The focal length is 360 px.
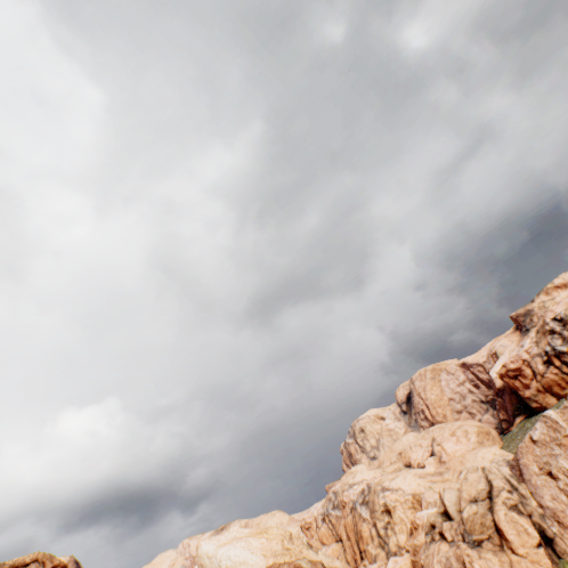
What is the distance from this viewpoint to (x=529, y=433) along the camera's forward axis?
24873mm

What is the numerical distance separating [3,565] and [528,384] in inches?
3471

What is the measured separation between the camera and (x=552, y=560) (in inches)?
812

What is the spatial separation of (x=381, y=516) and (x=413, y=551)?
38.4m

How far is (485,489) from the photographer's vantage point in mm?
24185

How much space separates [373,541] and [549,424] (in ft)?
178

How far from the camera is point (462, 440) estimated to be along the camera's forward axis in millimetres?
75281

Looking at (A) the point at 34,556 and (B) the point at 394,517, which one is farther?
(B) the point at 394,517

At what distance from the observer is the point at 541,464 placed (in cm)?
2359

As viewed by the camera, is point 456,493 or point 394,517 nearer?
point 456,493

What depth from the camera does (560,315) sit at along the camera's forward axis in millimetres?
67151

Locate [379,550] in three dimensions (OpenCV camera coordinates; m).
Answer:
(17.26, 47.66, 62.02)

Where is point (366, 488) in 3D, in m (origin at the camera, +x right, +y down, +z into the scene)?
(17.24, 42.02, 71.72)

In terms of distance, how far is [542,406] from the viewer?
228 feet

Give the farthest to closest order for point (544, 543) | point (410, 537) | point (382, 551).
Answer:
point (382, 551) > point (410, 537) > point (544, 543)

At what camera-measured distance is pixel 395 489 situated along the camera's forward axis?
6571 cm

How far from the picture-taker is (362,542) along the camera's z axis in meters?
65.5

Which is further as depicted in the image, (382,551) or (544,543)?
(382,551)

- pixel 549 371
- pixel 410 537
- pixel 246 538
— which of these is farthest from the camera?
pixel 549 371

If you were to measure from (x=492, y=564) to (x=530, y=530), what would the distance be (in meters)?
3.54

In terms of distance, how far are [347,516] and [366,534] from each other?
849 centimetres

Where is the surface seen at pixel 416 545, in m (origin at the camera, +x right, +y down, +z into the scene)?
(11.99, 23.44, 30.76)

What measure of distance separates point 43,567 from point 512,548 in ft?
149
